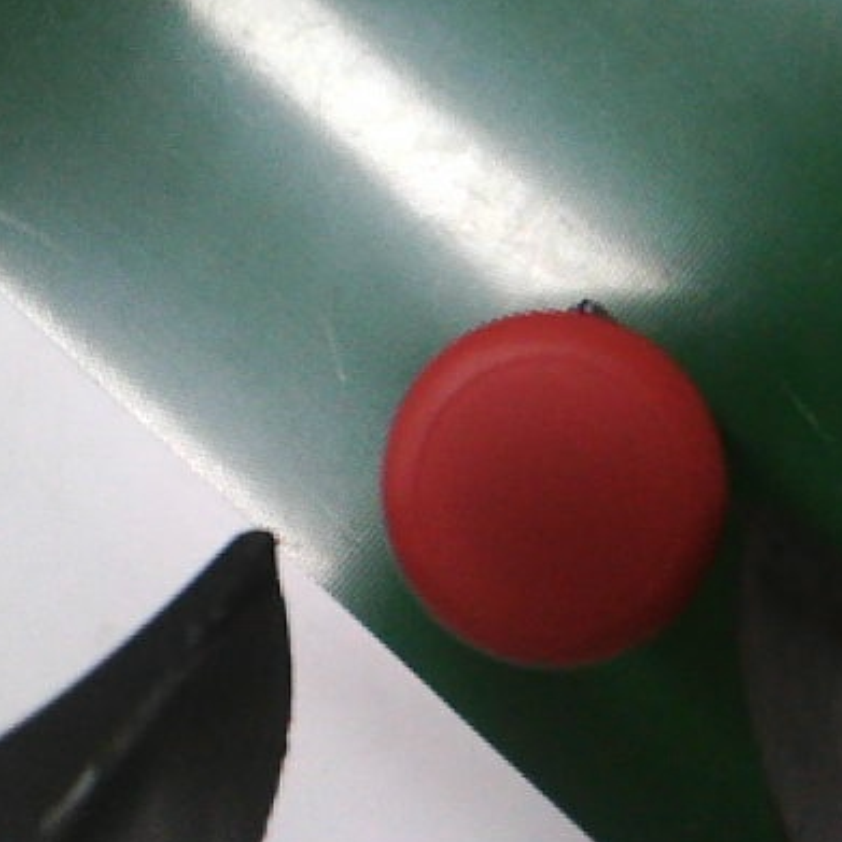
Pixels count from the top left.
Q: Give your best guess for how wide the red button is. Tell me briefly.
A: Something like 4.2 cm.
Q: Camera distance of the red button? Tell me briefly.
A: Estimated at 12.8 cm.
